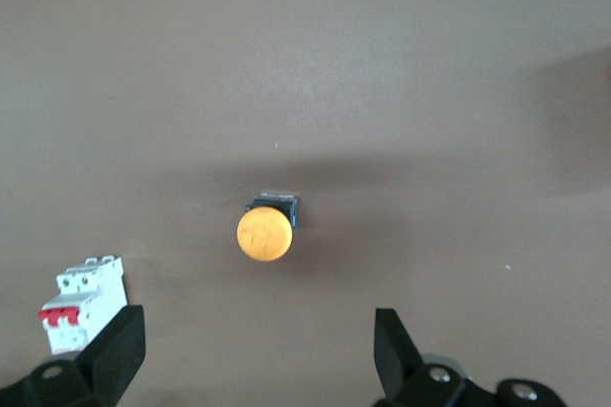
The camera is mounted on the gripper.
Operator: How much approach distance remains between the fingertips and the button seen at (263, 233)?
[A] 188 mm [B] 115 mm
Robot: B
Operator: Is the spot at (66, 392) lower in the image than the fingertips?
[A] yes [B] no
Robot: A
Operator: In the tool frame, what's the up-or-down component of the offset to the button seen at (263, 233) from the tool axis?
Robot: up: 6 mm
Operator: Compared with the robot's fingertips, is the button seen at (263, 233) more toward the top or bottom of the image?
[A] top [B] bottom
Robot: A
